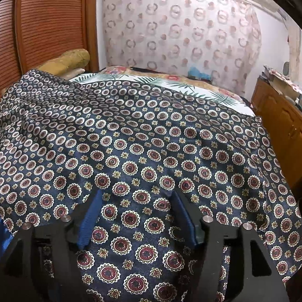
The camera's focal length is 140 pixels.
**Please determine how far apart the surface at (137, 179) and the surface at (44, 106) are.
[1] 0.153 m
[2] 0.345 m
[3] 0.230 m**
[3]

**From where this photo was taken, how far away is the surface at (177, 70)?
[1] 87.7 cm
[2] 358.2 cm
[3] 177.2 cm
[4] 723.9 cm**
[3]

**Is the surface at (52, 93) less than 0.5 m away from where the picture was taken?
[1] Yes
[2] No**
[1]

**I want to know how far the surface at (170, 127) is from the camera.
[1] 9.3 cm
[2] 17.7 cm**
[2]

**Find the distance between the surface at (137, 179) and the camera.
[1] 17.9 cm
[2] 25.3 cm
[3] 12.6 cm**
[3]

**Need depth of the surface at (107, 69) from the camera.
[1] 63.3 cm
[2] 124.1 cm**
[2]

